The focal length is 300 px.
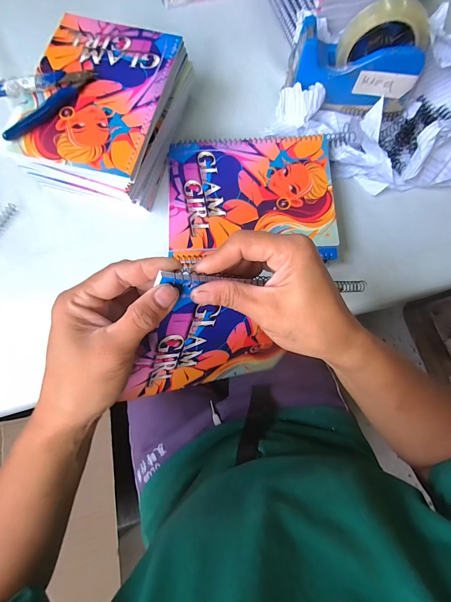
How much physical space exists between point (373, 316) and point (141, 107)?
1119 millimetres

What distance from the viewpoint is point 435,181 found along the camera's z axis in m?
0.38

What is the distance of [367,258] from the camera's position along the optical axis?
371mm

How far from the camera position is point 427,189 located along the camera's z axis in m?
0.39

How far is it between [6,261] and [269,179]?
0.34 m

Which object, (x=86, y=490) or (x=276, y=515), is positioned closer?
(x=276, y=515)

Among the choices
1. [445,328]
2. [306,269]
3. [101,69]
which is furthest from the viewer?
[445,328]

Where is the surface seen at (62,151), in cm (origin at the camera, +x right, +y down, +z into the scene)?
(-16.9, -15.6, 31.3)

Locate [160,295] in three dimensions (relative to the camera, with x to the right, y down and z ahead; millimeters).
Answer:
(-41, -4, 192)

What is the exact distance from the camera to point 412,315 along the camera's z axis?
43.48 inches

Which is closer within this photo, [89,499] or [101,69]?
[101,69]

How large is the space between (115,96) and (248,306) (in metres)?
0.30

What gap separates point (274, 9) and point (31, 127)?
41.4 cm

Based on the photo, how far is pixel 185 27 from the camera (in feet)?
1.47

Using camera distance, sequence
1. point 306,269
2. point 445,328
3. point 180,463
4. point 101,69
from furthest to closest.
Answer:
point 445,328
point 180,463
point 101,69
point 306,269

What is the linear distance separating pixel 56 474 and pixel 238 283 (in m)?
0.18

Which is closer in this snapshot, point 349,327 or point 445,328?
point 349,327

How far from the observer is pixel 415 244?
1.243ft

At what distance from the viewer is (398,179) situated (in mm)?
386

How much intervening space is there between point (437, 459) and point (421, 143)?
329 millimetres

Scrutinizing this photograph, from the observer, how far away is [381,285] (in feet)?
1.18

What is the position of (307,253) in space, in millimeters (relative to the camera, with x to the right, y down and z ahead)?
(50, -29, 183)

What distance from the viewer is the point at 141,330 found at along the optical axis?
186mm
